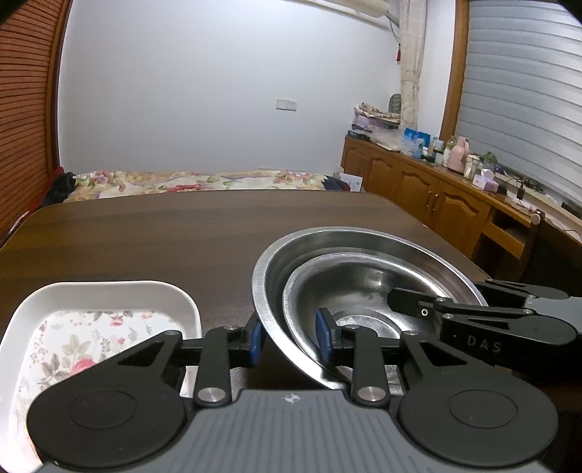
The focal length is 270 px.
Euclidean distance the floral cover at (204, 179) to the white rectangular dish at (108, 291) (feet):
4
Euclidean distance the point at (208, 30) to the large steel bowl at (367, 238) (feet):
7
Euclidean distance the smaller steel bowl at (363, 287) to the cluttered wooden cabinet at (418, 181) (feet):
5
Euclidean distance the dark wood-grain counter at (181, 233) to the point at (291, 46) (feet):
7
Euclidean distance the point at (267, 100) to the point at (406, 352) (feet):
8
Euclidean distance the point at (321, 54) to the point at (242, 128) (feet):
3
the dark wood-grain counter at (181, 233) camera range (feet):
1
